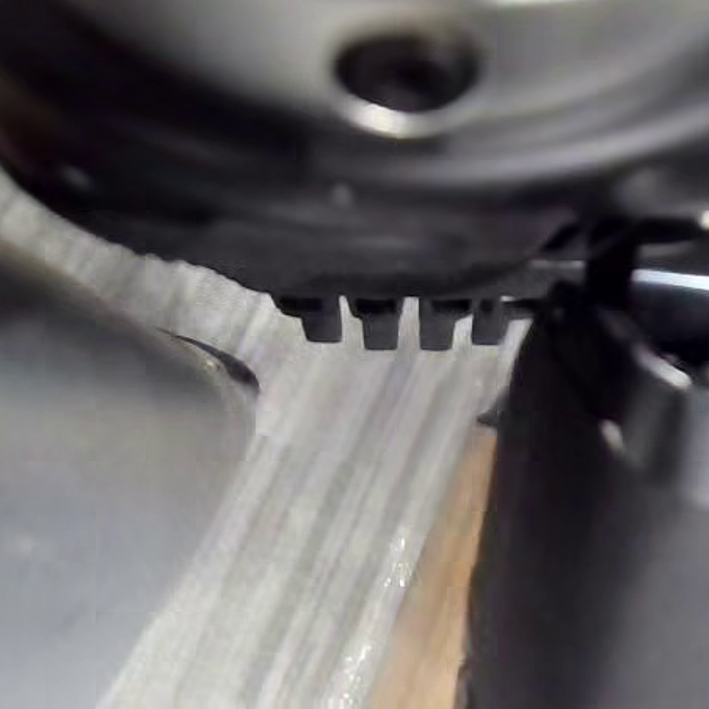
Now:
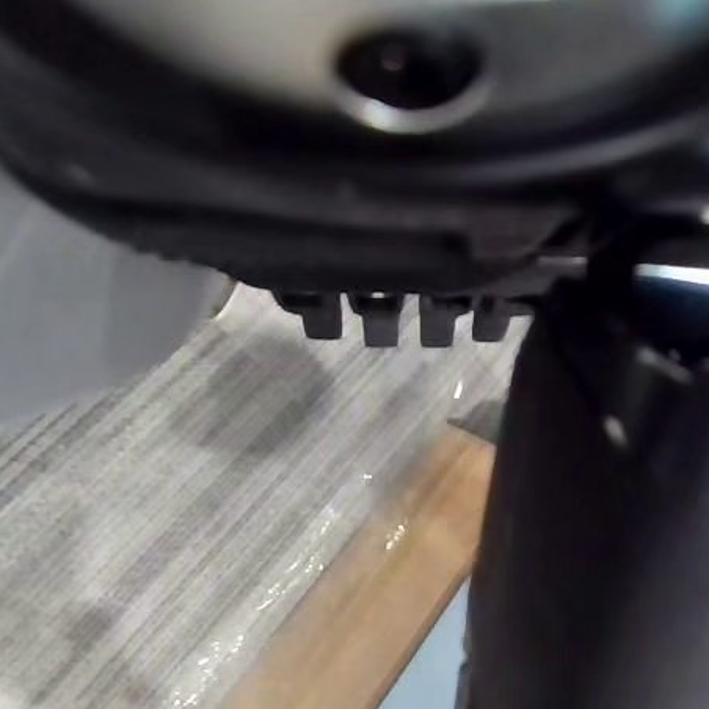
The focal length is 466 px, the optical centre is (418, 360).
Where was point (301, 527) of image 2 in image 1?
[383, 551]
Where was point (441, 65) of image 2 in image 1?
on the gripper
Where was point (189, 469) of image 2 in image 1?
[281, 546]
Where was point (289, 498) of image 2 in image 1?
[365, 532]
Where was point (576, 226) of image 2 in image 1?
on the gripper
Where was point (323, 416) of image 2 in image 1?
[370, 461]
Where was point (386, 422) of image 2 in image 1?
[422, 443]
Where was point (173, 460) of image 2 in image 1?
[267, 544]
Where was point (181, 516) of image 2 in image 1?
[289, 580]
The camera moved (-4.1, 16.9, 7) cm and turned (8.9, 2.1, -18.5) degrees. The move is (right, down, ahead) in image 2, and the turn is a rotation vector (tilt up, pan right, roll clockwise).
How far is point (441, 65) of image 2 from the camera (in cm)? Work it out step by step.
Same point in image 1: it moves with the camera, so can't triangulate
Depth by eye ≈ 4.8 cm
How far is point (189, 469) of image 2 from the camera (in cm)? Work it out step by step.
Same point in image 1: (281, 546)
Lens distortion: small
Corrected for the turn = (281, 546) rotated by (-8.9, -2.1, 18.5) degrees = (183, 576)
Disparity in y = 576 - 469 = 107 px
Pixels from centre = 576 - 360 = 216 px
Depth = (focal length * move down - pixels from centre * move ahead) / disparity = (466 * 16.9 - 216 * 7) / 107 = (7875.4 - 1512) / 107 = 6363.4 / 107 = 59.5 cm
